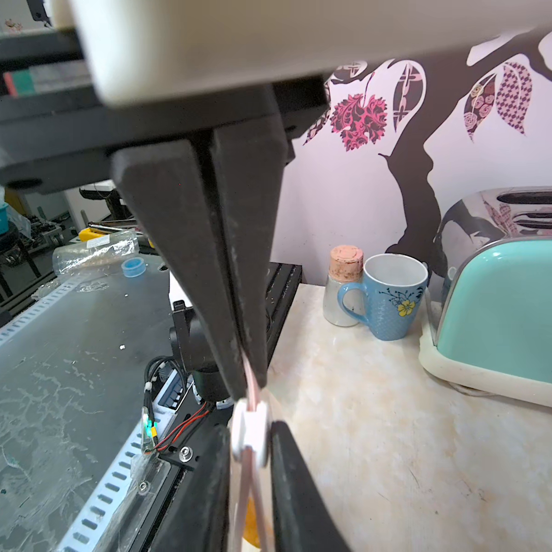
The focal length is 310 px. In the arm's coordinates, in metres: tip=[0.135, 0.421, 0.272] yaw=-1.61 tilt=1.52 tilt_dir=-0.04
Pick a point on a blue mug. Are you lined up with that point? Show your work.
Blue mug: pixel (394, 274)
Spot straight below the gripper: (252, 442)
Error right in the picture ≈ 0.199 m
Error up in the picture ≈ 0.330 m
Picture right, in the arm's axes = (cos(yaw), sin(yaw)) = (cos(-1.61), sin(-1.61)) = (-0.039, -0.999)
Picture up, in the arm's axes = (-sin(yaw), cos(yaw)) = (0.999, -0.039)
Move = error right × picture right + error up × picture up = 0.199 × (-0.039, -0.999) + 0.330 × (0.999, -0.039) = (0.322, -0.212) m
New position = tip + move = (0.135, 0.421) + (0.322, -0.212) = (0.457, 0.209) m
Length of the move = √(0.322² + (-0.212)²) = 0.386 m
Lined up (within 0.02 m)? 0.386 ≥ 0.02, so no
